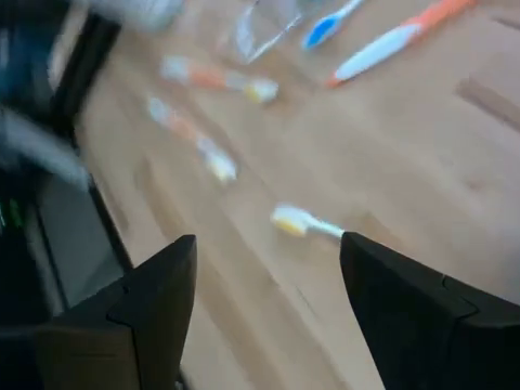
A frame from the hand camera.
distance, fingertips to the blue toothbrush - 21 centimeters
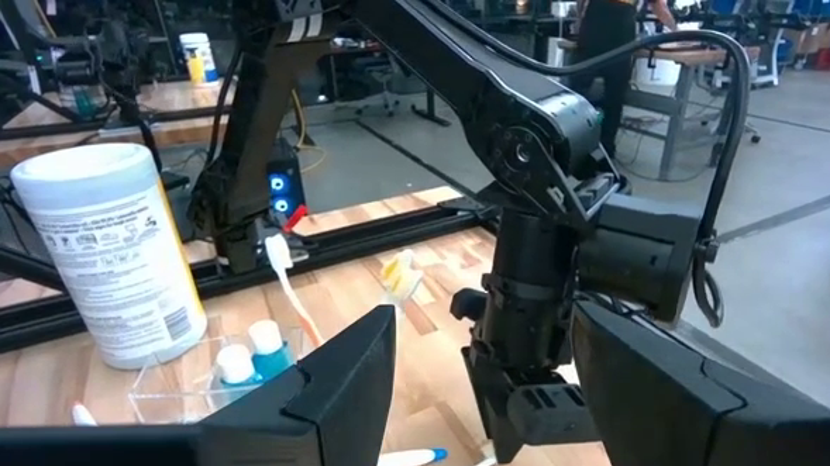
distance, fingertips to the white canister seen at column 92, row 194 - 43 centimeters
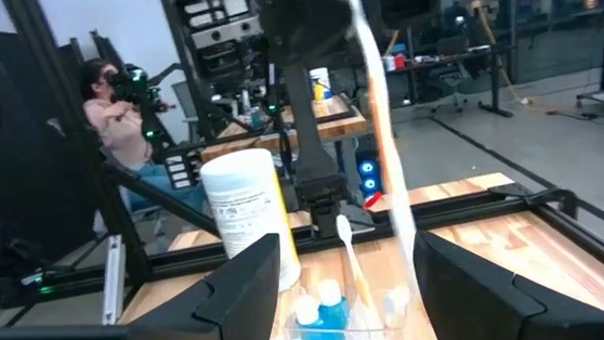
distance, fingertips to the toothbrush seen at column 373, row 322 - 31 centimeters
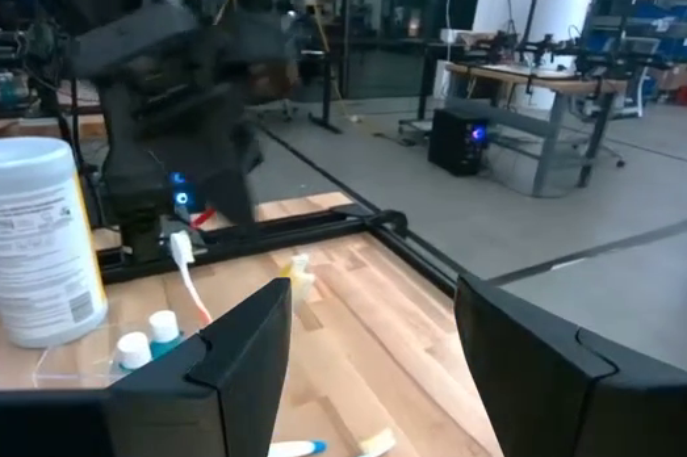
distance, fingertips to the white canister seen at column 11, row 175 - 43 centimeters
